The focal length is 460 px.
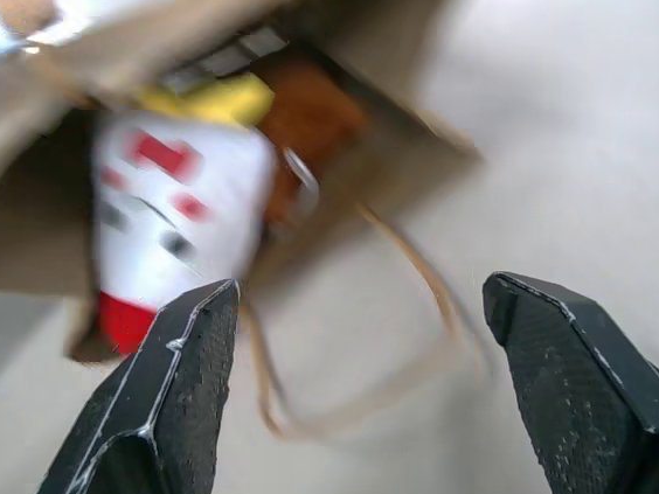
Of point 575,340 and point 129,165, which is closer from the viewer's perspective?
point 575,340

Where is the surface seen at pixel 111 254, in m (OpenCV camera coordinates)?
(-0.084, 0.003, 0.175)

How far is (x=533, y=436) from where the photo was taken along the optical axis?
8.4cm

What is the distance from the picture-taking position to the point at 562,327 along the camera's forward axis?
0.074 metres

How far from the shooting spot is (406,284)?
173 millimetres

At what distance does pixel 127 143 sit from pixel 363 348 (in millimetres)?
115

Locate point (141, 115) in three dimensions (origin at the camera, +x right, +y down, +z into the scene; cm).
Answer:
(-7.0, -4.9, 16.8)

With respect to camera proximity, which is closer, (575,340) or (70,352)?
(575,340)

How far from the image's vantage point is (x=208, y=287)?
3.62 inches

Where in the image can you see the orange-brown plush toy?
(309,113)

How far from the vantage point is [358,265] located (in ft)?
0.620

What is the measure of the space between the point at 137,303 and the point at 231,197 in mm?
53

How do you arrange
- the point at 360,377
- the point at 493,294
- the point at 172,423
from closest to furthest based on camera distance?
the point at 172,423 < the point at 493,294 < the point at 360,377

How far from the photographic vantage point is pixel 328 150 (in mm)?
195

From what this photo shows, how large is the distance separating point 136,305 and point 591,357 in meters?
0.153

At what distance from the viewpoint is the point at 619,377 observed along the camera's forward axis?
0.063 metres

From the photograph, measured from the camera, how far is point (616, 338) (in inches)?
2.73

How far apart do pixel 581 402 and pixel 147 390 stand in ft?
0.204
